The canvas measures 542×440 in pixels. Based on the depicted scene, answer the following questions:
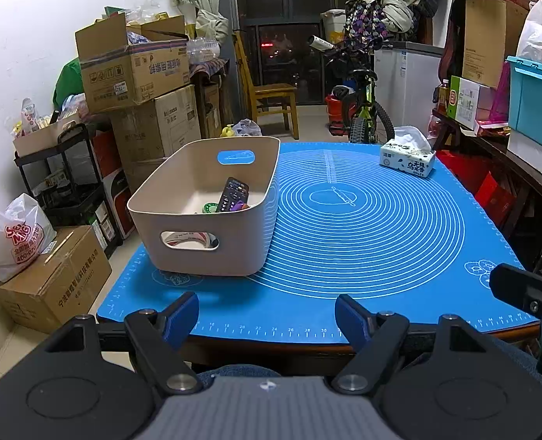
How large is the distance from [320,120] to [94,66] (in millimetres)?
2353

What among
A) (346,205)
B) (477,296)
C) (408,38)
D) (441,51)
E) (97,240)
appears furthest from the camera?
(408,38)

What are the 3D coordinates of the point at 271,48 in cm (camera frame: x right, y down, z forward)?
(0.7, -199.1, 293.5)

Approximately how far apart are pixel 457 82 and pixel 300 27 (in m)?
2.406

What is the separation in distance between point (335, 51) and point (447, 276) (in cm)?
139.0

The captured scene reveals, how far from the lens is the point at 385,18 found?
5.317ft

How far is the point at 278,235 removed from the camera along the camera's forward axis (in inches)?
19.23

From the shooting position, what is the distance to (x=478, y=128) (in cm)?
91.8

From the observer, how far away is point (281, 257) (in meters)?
0.440

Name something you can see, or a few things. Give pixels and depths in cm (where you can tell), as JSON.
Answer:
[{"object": "bicycle", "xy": [365, 107], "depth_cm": 120.5}, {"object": "black cart", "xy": [70, 177], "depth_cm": 90.7}, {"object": "beige plastic bin", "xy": [206, 243]}, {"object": "tissue pack", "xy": [408, 158], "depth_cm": 64.5}, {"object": "blue silicone mat", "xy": [365, 247], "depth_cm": 44.5}, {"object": "black remote control", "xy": [232, 194], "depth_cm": 55.0}]

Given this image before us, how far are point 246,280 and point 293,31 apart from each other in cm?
331.5

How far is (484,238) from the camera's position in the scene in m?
0.432

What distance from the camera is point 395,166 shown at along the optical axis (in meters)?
0.682

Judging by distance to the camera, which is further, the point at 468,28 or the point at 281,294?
the point at 468,28

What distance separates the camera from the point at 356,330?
0.103 m

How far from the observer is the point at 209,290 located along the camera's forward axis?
0.388 metres

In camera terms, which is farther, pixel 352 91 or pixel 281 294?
pixel 352 91

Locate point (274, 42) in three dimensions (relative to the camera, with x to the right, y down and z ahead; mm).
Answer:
(47, -2048, 2898)
